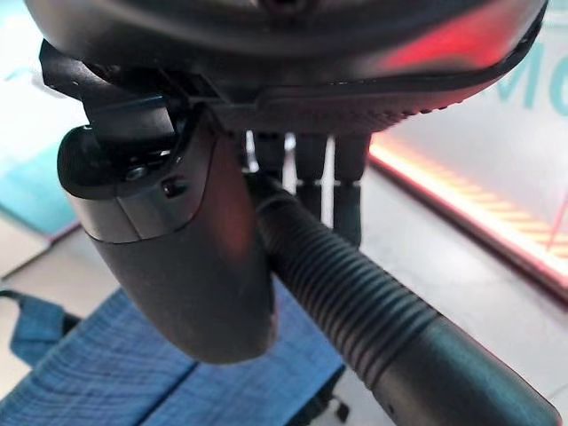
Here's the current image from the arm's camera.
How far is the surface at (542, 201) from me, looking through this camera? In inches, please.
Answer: 23.0 in.
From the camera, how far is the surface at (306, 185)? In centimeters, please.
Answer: 13.0 cm.
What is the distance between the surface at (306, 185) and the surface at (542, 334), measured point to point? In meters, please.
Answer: 0.771 m.
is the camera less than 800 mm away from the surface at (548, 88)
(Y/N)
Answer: Y.
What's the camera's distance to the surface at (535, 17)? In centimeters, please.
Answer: 5.6 cm.
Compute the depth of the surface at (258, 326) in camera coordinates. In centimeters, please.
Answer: 8.4 cm.
